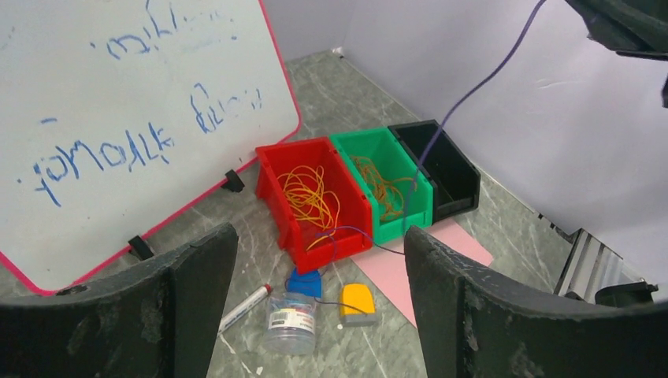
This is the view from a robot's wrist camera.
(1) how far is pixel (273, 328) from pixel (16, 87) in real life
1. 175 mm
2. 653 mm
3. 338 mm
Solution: 3. 338 mm
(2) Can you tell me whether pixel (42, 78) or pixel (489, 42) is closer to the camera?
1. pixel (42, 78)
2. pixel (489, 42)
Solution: 1. pixel (42, 78)
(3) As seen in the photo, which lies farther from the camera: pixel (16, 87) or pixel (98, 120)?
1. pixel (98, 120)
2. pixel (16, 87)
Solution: 1. pixel (98, 120)
